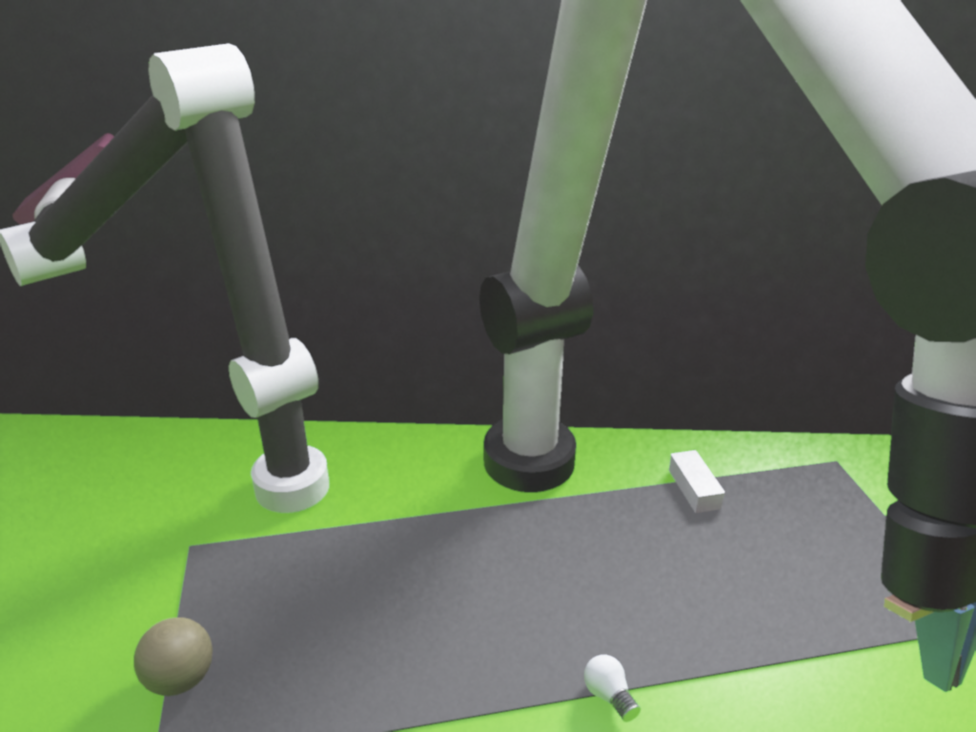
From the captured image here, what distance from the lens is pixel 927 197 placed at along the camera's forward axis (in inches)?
13.82

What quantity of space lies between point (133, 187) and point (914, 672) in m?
0.772

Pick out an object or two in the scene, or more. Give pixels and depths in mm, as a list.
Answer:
- ball [172, 657]: 587 mm
- block [696, 481]: 796 mm

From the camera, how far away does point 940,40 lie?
92.9 centimetres

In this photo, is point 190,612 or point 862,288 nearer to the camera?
point 190,612

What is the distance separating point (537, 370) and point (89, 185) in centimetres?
43.5

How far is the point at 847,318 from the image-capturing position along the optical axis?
3.705 ft

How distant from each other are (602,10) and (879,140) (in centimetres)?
22.7

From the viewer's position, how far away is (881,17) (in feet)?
1.230

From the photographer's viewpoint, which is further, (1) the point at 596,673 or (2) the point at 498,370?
(2) the point at 498,370

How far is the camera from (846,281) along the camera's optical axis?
109.8 centimetres

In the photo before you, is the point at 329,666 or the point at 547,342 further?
the point at 547,342

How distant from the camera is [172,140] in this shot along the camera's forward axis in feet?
2.150

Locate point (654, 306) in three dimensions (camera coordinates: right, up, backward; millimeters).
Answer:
(236, 85, -1130)

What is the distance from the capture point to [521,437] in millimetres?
801

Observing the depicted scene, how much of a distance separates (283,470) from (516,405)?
236 mm

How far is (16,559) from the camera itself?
0.738 m

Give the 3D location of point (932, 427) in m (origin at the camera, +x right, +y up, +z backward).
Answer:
(0.210, -0.029, -0.376)
